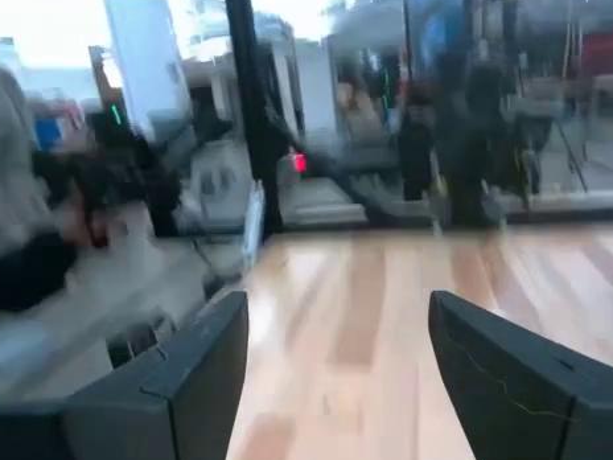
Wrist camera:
Work out how far pixel 544,229 is from the camera's viewpoint. Answer in a sentence.
The camera's distance to pixel 544,229 comes out to 70.6 centimeters.

What distance separates pixel 609,246 from the camera? Answer in a sentence.
In camera coordinates, pixel 609,246 has a depth of 60.8 centimeters.

pixel 0,21 or pixel 336,413 nearer to camera
Answer in a sentence.
Of pixel 0,21 and pixel 336,413, the one in front from the camera's view is pixel 336,413.

In terms of distance from the camera, does pixel 291,181 exceed pixel 522,253? Reply YES or NO.
YES

Taking depth into account, what's the distance between pixel 291,181 and pixel 0,21? Answer in a sentence.
Pixel 291,181 and pixel 0,21 sit about 166.1 centimeters from each other.

I want to know how far pixel 572,295 is from the camera. Answer in a sentence.
Judging by eye, pixel 572,295 is 49.4 centimeters from the camera.

